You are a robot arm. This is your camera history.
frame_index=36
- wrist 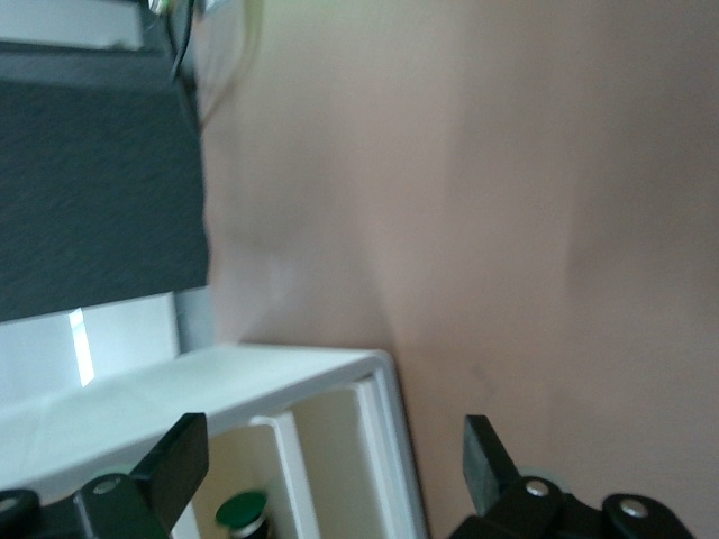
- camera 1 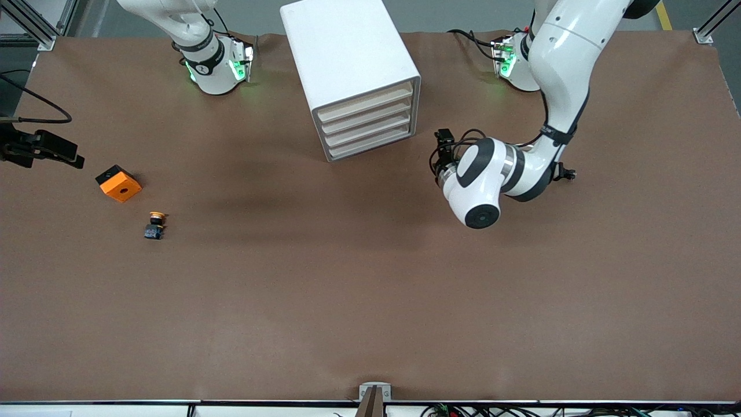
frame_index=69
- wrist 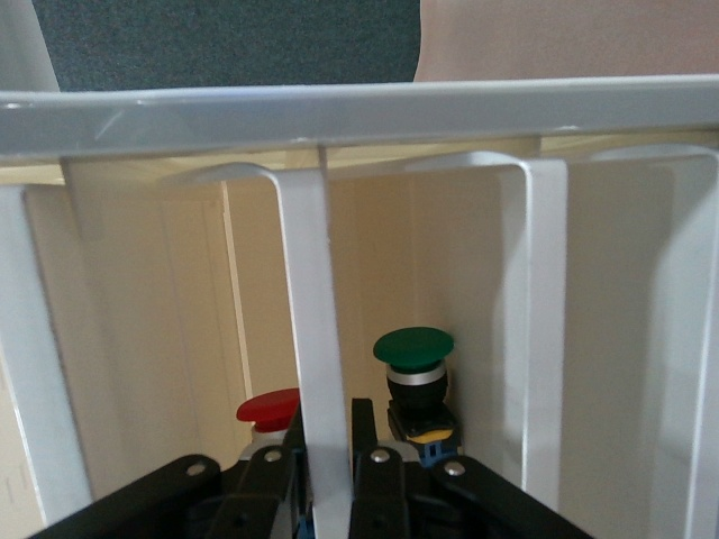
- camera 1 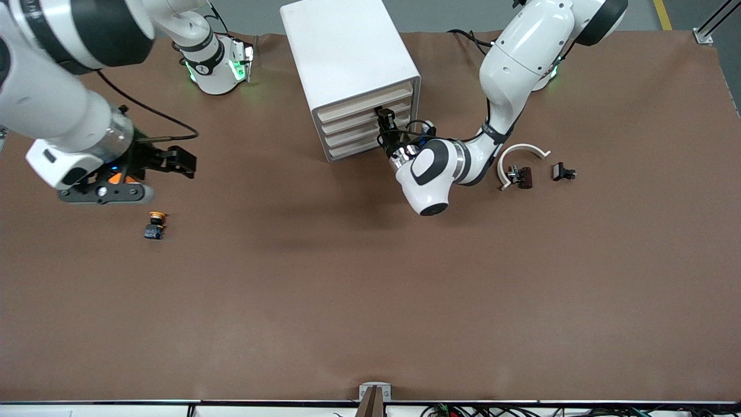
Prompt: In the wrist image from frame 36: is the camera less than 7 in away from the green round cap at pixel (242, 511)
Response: No

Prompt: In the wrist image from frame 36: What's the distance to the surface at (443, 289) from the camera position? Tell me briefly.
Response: 10.5 in from the camera.

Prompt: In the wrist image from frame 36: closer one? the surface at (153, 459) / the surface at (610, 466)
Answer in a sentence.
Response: The surface at (153, 459) sits closer.

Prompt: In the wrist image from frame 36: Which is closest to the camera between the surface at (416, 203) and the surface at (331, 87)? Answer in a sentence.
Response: Pretty sure it's the surface at (416, 203).

